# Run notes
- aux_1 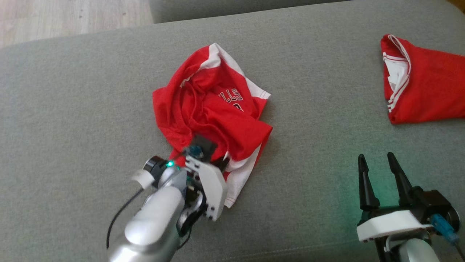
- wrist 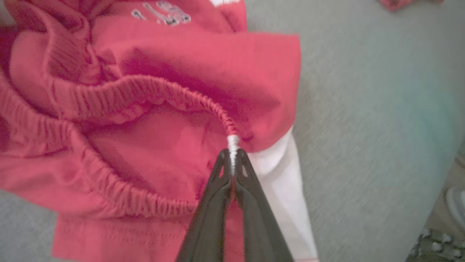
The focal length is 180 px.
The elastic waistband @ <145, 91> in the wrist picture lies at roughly 102 mm from the camera.
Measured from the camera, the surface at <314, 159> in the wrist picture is 139 mm away.
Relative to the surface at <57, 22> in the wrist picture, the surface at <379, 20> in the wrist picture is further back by 129 mm.
